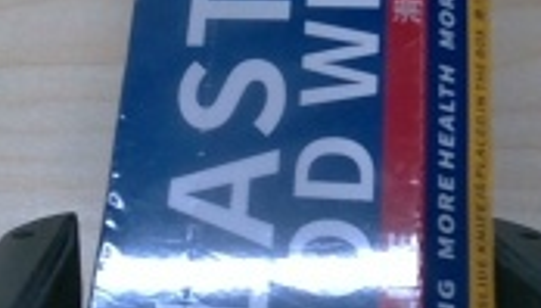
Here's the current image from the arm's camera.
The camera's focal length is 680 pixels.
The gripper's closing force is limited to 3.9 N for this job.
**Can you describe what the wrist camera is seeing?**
A shiny packaged item with large printed lettering lies on a pale surface with a wood-like grain, filling most of the view. Its print appears turned on its side, and a bright glare crosses its lower part. Dark gripper fingers show at the lower left and right edges.

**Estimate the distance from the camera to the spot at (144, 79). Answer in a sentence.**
In camera coordinates, the spot at (144, 79) has a depth of 91 mm.

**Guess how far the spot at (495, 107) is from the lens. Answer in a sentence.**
Along the camera's viewing axis, the spot at (495, 107) is 152 mm out.

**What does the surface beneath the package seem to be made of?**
Light wood or wood-effect laminate

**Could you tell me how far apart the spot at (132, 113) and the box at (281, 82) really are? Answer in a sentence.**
The straight-line distance between the spot at (132, 113) and the box at (281, 82) is 20 mm.

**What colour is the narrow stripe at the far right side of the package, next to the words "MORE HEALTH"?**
The stripe is yellow-orange.

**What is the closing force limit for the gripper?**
The closing force limit is 3.9 N.

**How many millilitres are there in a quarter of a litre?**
250 millilitres

